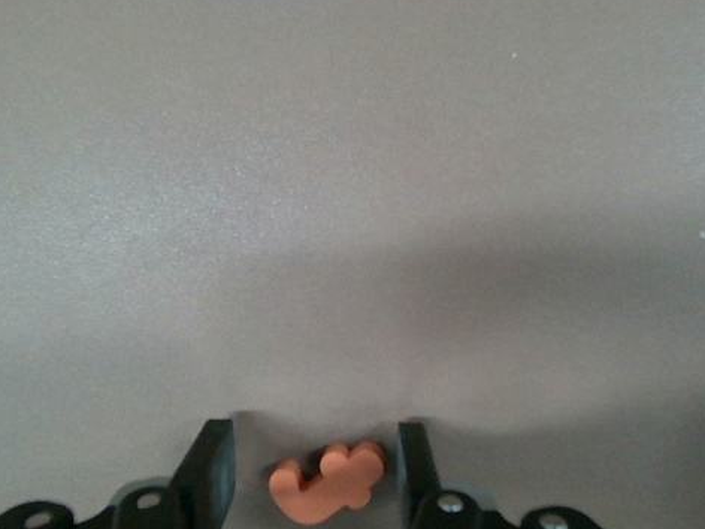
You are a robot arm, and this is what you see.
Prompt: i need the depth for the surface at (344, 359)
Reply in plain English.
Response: From the lens, the surface at (344, 359) is about 16.3 cm away.

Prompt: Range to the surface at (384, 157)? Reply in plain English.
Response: The surface at (384, 157) is at a depth of 16.0 cm.

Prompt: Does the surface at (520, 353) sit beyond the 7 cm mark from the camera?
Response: Yep.

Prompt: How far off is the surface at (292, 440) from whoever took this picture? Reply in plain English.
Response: The distance from the camera to the surface at (292, 440) is 16.5 cm.

